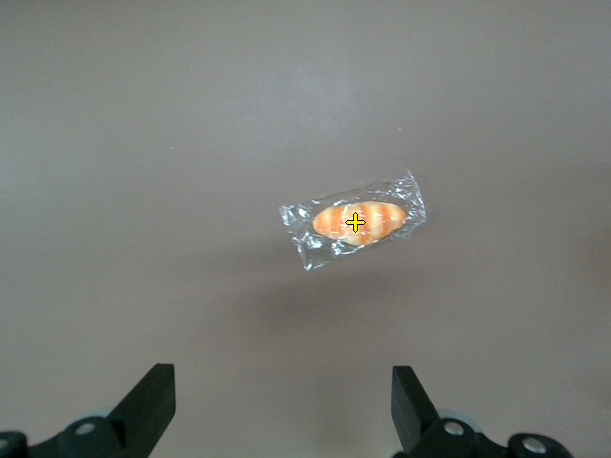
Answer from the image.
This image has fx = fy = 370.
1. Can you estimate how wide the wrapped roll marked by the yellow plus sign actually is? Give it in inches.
Just about 3.4 inches.
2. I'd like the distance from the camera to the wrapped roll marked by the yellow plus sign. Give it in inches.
Estimated at 20.9 inches.
